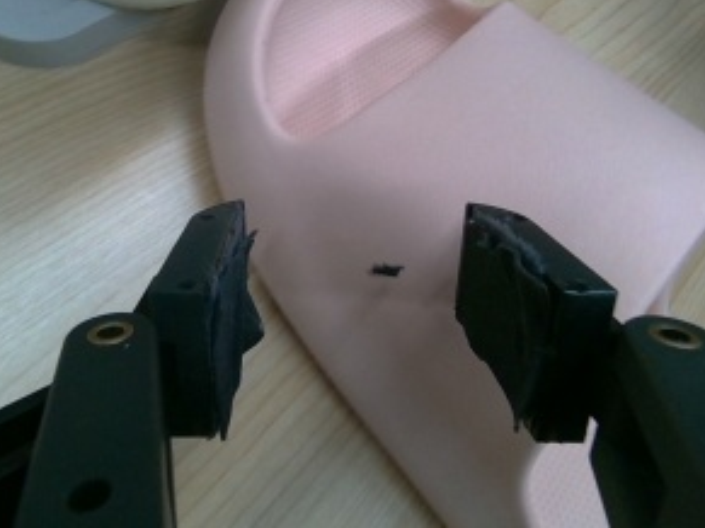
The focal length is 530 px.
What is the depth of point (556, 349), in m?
0.073
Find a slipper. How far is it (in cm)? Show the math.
Position in the image: (403, 105)
Endpoints: (337, 383), (562, 42)
Apparent size = √((562 - 337)² + (383 - 42)²) = 409 px
Actual size ≈ 10.7 cm
Depth = focal length · actual size / apparent size = 530 · 10.7 / 409 = 13.9 cm
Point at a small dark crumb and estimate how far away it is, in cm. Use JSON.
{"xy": [386, 270], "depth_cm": 12.3}
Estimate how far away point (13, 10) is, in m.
0.146
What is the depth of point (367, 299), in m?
0.126
